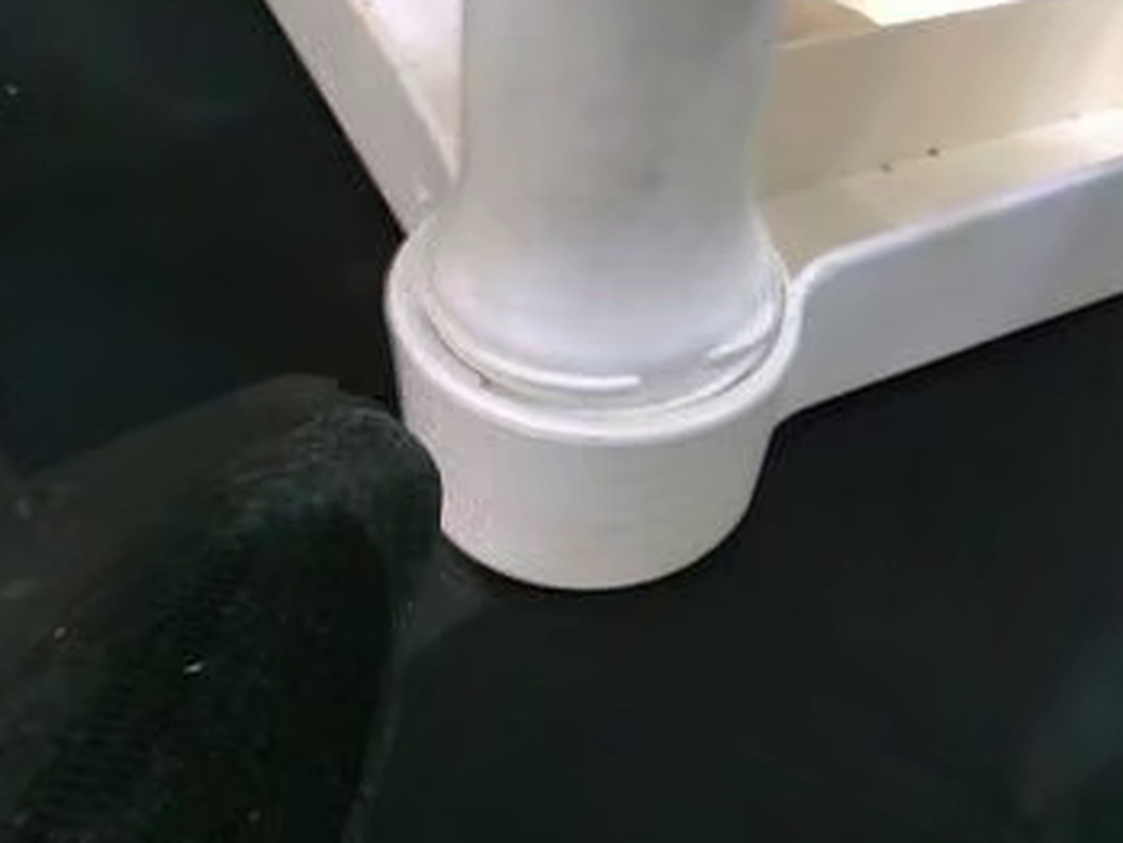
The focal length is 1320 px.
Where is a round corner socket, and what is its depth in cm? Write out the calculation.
Position in the image: (561, 493)
Edges: (402, 394), (762, 467)
Apparent size = sqrt((762 - 402)^2 + (467 - 394)^2) = 367 px
Actual size: about 5.3 cm
Depth = focal length * actual size / apparent size = 1320 * 5.3 / 367 = 19.1 cm
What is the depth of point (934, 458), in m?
0.222
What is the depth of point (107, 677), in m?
0.065
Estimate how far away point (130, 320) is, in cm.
21.2
